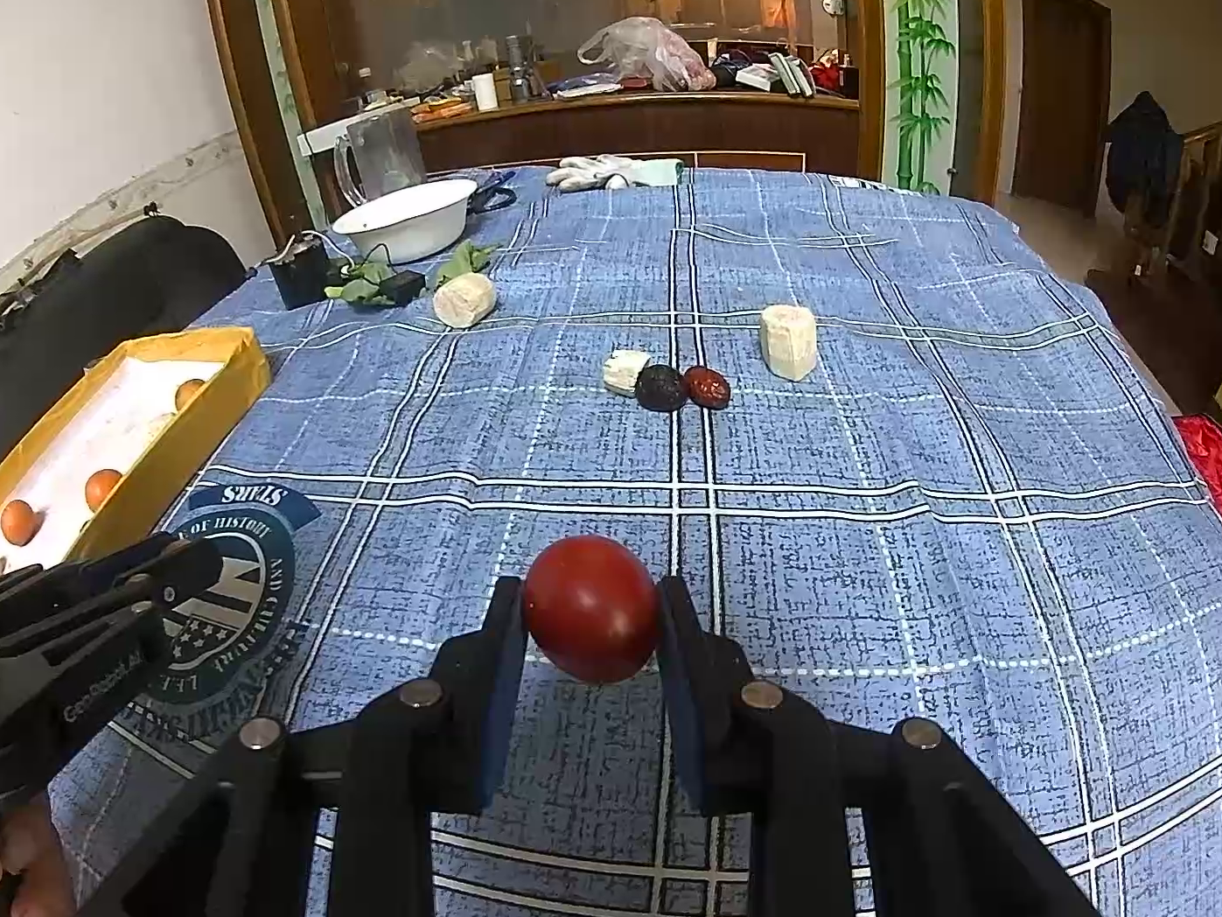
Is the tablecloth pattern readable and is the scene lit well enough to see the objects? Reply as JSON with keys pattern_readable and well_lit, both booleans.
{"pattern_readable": true, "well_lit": true}
How far should the jaws open to grab the smooth red fruit located at column 590, row 609?
Looks like 0.026 metres.
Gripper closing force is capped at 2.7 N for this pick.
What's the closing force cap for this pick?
The closing force is capped at 2.7 N.
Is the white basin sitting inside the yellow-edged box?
No, it's outside it.
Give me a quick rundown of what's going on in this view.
A black two-jaw gripper is holding a round red item over a table with a blue plaid cloth. Pale cut chunks and a couple of dark wrinkled fruits are farther up the table, with a white basin, a clear pitcher and gloves toward the back. A yellow-edged box with eggs is on the left, next to part of another gripper.
